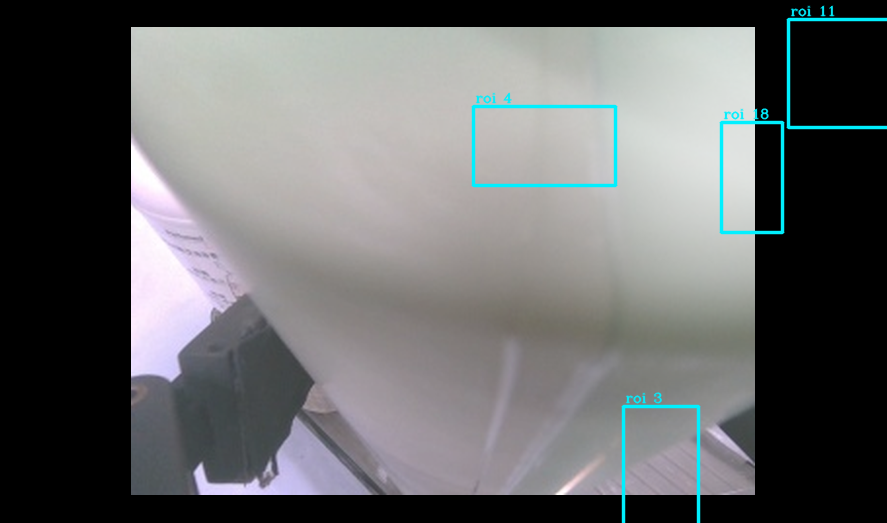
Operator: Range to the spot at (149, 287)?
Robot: 28.7 cm
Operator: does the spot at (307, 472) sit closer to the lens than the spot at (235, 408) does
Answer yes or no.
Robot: No
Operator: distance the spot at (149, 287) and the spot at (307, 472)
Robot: 16.7 cm
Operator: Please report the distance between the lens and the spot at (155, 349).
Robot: 26.2 cm
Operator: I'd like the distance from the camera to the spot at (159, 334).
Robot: 26.8 cm
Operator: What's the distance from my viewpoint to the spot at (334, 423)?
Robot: 24.0 cm
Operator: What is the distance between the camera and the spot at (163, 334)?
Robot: 26.8 cm
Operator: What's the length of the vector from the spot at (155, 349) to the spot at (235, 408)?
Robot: 24.6 cm
